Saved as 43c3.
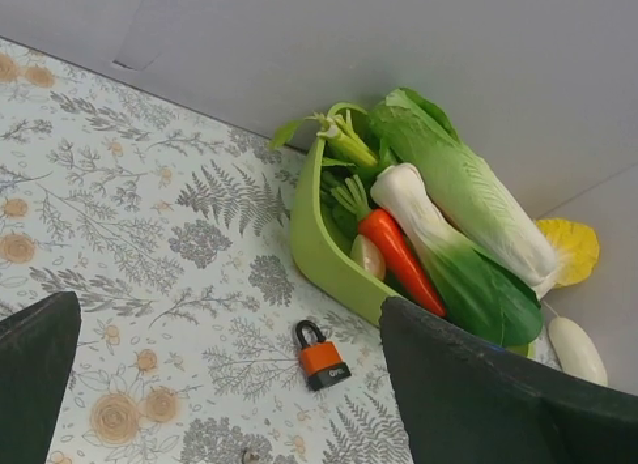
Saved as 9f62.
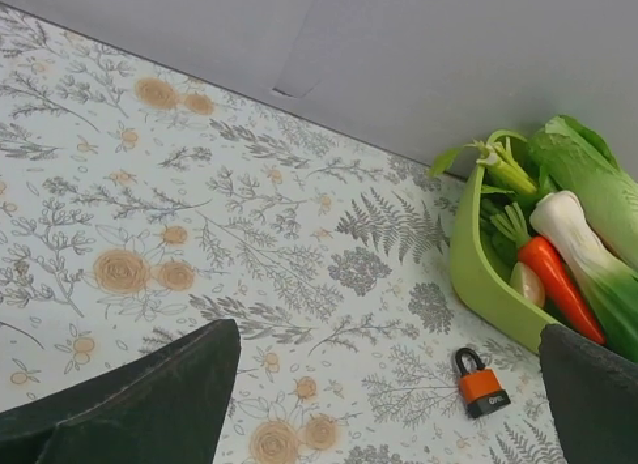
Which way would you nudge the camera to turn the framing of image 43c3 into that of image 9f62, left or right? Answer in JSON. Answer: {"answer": "left"}
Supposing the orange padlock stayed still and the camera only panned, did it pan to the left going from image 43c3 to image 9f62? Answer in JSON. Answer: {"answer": "yes"}
